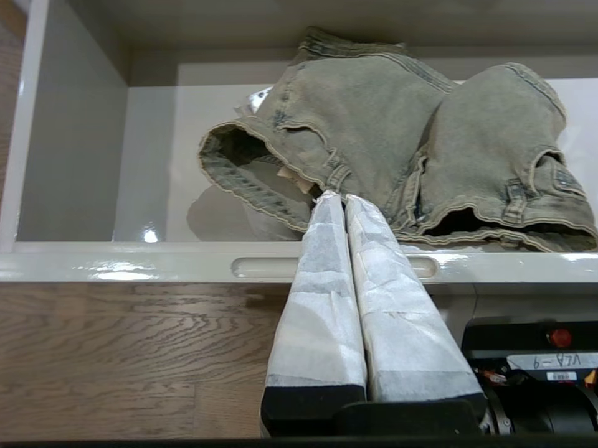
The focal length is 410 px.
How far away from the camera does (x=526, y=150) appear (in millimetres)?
325

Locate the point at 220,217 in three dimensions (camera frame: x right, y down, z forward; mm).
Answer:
(-90, -7, 471)

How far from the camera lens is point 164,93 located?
503 millimetres

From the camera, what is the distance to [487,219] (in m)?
0.288

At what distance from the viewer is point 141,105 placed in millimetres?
499

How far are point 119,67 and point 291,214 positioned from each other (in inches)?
12.32

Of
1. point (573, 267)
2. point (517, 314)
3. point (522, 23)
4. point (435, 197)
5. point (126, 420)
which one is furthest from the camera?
point (126, 420)

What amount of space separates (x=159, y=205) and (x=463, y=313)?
438 mm

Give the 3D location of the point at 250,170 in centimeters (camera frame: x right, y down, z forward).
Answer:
(-4.4, -4.7, 36.4)

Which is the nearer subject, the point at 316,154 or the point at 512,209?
the point at 512,209

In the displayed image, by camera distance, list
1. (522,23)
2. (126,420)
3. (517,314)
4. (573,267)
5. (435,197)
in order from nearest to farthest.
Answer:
(573,267)
(435,197)
(522,23)
(517,314)
(126,420)

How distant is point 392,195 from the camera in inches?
15.46

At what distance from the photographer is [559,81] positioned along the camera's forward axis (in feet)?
1.609

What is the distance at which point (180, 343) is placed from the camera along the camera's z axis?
32.38 inches

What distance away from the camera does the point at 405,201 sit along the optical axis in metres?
0.355

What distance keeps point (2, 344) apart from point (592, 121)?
110.2 cm

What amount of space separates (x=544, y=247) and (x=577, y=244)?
0.025 metres

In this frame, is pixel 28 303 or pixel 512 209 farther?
pixel 28 303

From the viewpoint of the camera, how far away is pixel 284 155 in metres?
0.334

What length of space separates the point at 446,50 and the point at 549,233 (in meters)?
0.315

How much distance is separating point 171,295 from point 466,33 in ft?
2.301

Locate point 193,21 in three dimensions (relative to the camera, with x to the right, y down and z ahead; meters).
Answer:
(-0.120, -0.232, 0.466)
